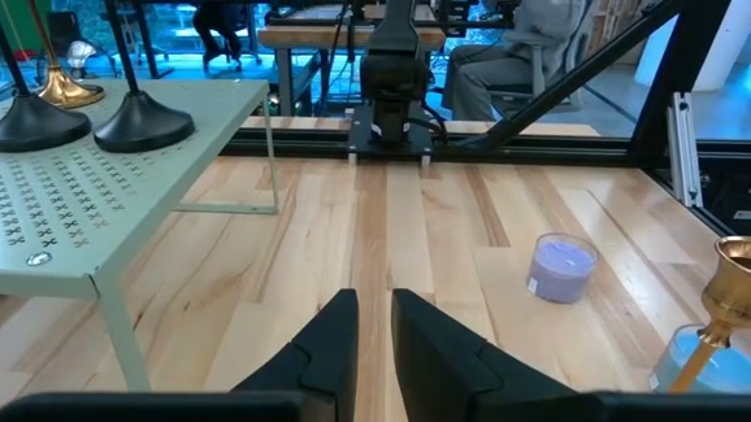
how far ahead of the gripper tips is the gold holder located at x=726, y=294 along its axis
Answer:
about 0.055 m
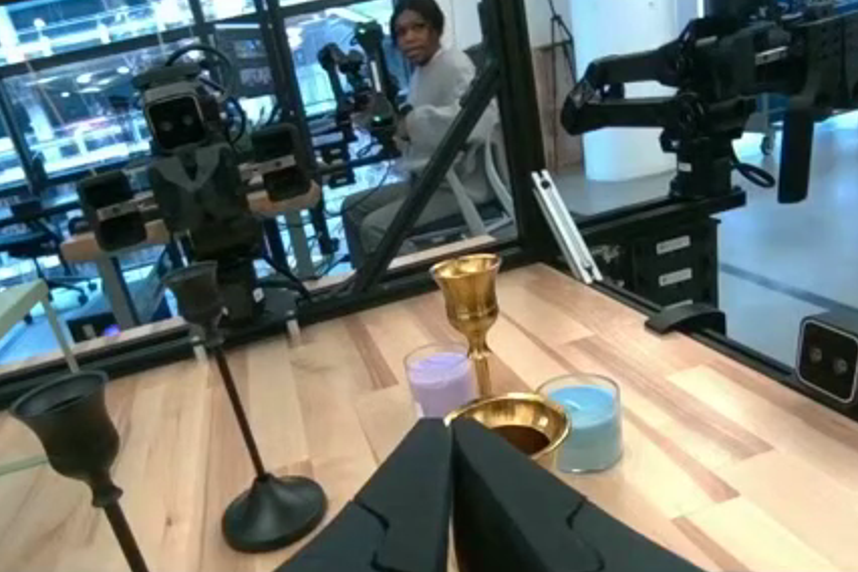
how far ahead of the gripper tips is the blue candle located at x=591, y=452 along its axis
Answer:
about 0.249 m
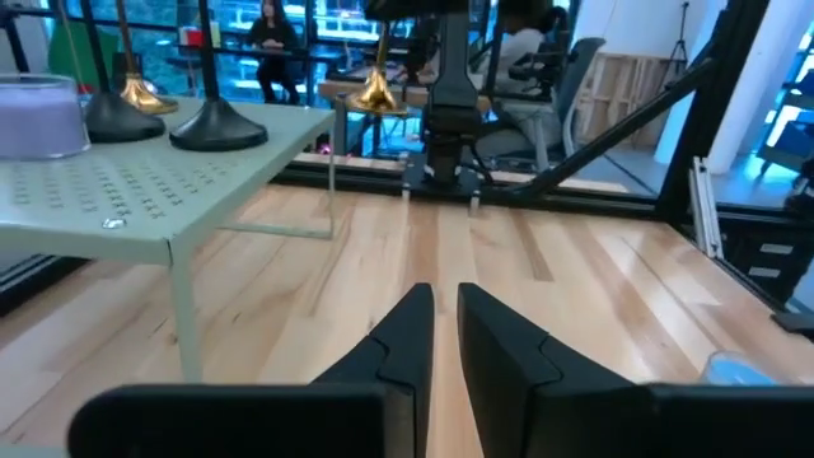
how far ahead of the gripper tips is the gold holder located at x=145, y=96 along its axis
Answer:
about 0.297 m
